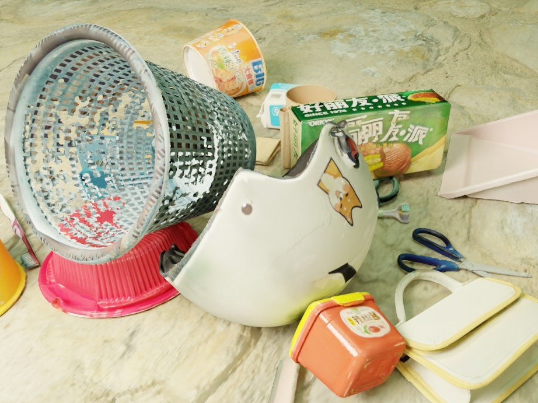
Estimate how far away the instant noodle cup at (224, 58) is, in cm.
105.8
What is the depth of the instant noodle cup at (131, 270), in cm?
65.5
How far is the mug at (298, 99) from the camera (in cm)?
88.6
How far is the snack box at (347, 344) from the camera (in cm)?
52.4
